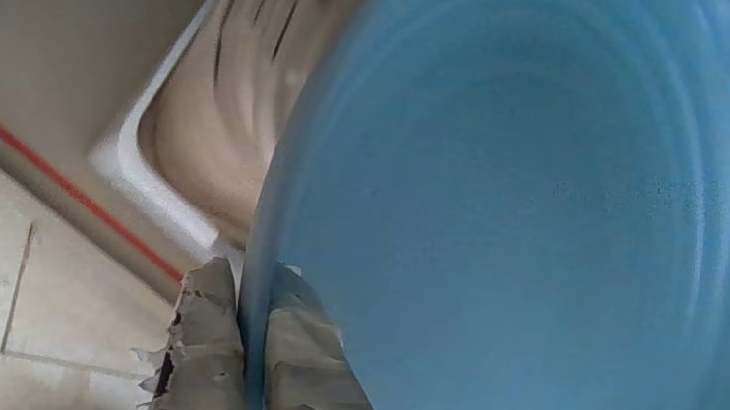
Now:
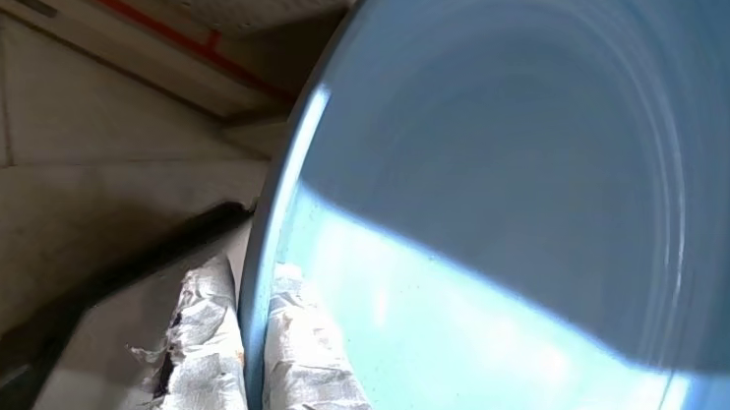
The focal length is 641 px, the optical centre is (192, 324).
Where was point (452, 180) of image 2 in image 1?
out of view
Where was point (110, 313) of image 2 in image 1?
out of view
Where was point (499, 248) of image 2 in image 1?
out of view
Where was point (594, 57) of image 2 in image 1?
out of view
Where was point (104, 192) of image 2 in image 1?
[84, 395]
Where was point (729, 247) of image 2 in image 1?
out of view
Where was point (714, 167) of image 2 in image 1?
out of view
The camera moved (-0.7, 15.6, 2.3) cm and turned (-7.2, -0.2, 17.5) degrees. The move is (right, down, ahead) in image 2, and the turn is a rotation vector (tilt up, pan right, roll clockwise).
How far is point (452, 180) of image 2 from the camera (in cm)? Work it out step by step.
In image 1: out of view, so can't triangulate
Estimated depth ≈ 16.1 cm
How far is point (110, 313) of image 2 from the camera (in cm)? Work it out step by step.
In image 1: out of view, so can't triangulate
Estimated depth ≈ 44.5 cm
